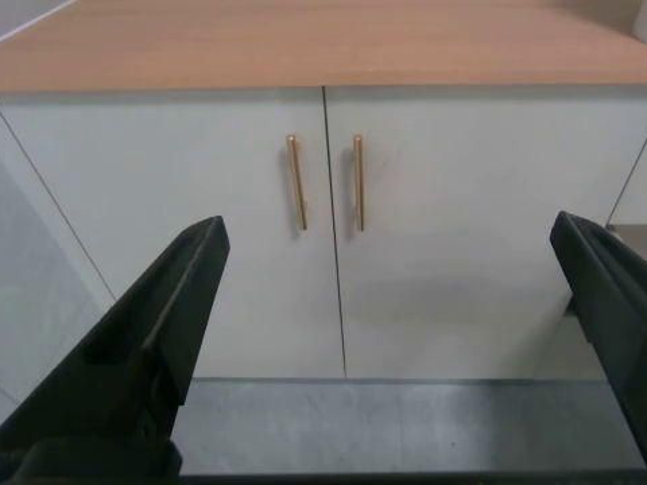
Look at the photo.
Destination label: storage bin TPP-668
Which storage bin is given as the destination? The destination is storage bin TPP-668.
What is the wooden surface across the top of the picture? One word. Countertop
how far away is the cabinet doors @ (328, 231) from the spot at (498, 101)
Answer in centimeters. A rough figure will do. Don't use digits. Thirty centimetres
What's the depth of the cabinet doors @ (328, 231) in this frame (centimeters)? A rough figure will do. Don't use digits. Sixty-eight centimetres
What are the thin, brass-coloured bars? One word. Handles
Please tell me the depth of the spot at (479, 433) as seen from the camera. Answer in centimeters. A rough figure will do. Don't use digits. Ninety-eight centimetres
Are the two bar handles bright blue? No, the two bar handles are gold-coloured.
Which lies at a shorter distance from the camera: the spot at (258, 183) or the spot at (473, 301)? The spot at (258, 183)
